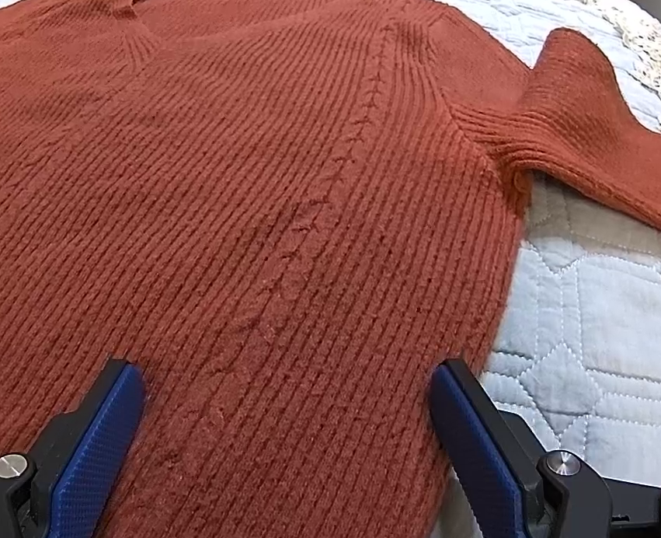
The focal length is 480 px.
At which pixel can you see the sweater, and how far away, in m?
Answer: (170, 189), 0.152m
